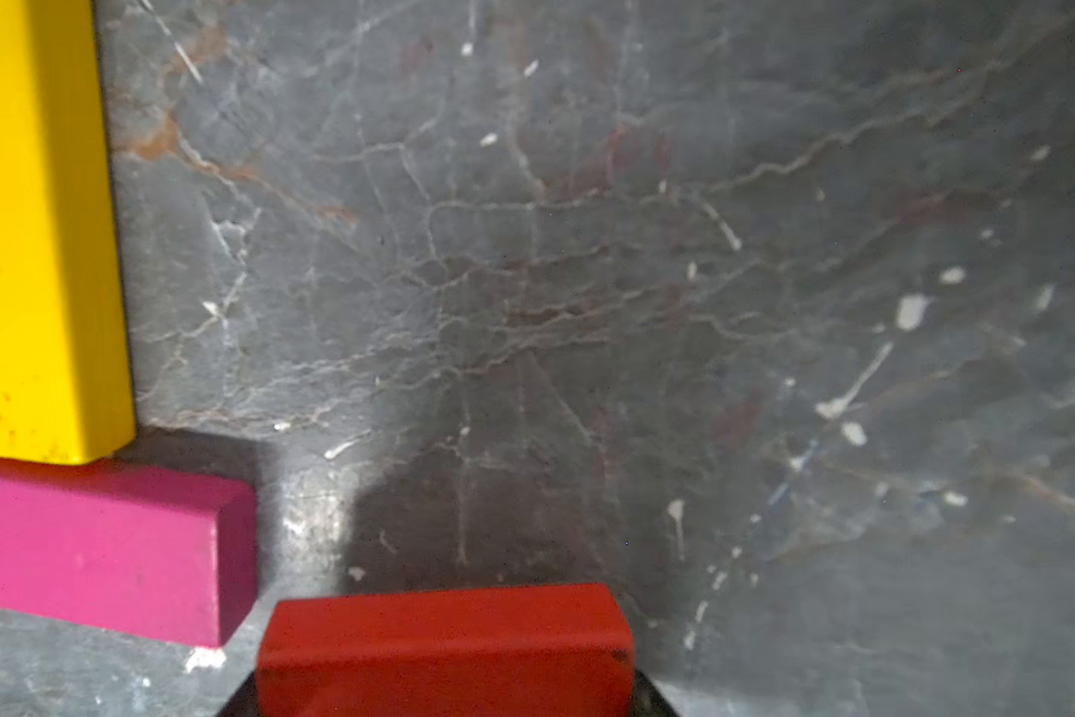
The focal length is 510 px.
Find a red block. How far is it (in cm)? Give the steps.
Position in the image: (420, 694)
Opposite edges: (260, 708), (632, 682)
Size in the image = sqrt((632 - 260)^2 + (708 - 682)^2) = 373 px
Actual size: about 6.0 cm
Distance from the camera = focal length * actual size / size in the image = 510 * 6.0 / 373 = 8.2 cm
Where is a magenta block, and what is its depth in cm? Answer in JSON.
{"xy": [118, 546], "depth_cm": 9.5}
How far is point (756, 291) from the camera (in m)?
0.09
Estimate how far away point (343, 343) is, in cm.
9.7
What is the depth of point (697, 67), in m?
0.08
